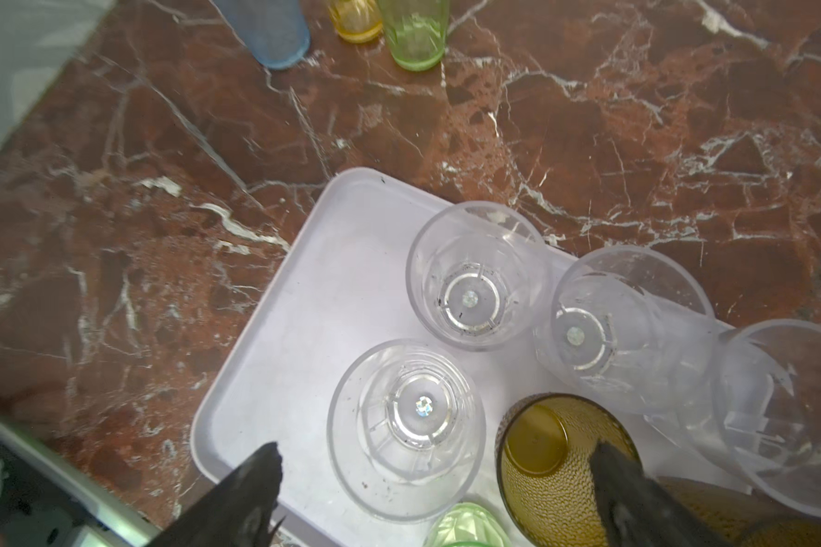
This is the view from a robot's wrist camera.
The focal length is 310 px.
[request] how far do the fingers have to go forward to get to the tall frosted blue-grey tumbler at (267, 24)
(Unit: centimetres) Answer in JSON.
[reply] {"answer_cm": 31.7}
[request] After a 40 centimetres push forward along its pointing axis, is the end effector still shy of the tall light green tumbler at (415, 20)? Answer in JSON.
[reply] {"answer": false}
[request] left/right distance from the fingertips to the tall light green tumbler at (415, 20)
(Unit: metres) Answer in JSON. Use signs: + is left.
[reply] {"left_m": 0.012}
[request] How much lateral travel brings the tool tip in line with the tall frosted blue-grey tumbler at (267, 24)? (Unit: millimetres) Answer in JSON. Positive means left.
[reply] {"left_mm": 156}
